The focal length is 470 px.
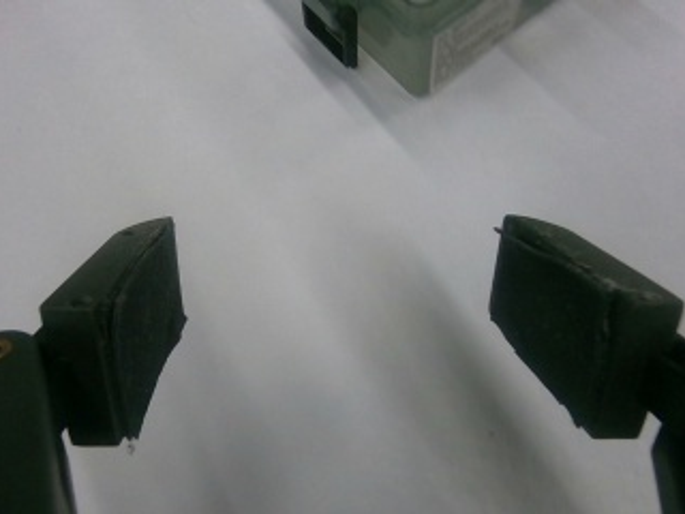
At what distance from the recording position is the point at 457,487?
0.124m

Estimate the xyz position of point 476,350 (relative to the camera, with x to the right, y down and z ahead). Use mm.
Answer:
(37, 26, 134)

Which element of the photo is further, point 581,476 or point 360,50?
point 360,50

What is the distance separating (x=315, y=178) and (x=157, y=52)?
0.092 m

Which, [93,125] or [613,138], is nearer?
[613,138]

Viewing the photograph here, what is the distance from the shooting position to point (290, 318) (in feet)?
0.469

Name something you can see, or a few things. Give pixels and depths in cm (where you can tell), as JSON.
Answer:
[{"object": "white table", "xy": [332, 193], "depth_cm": 15.4}, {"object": "clear box", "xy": [429, 33]}]

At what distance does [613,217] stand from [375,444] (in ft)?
0.309

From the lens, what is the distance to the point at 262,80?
0.172 meters

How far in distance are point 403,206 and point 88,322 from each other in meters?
0.105

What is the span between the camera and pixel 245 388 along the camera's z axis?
138 millimetres

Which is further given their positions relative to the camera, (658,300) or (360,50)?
(360,50)

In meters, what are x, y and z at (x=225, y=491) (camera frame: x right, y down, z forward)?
(-0.033, 0.067, 0.129)

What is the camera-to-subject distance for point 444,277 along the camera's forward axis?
0.463ft

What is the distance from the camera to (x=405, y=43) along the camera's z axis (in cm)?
14.0

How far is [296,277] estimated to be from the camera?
0.147 metres

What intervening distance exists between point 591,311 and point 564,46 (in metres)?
0.121

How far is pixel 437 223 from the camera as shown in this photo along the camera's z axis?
0.147 metres
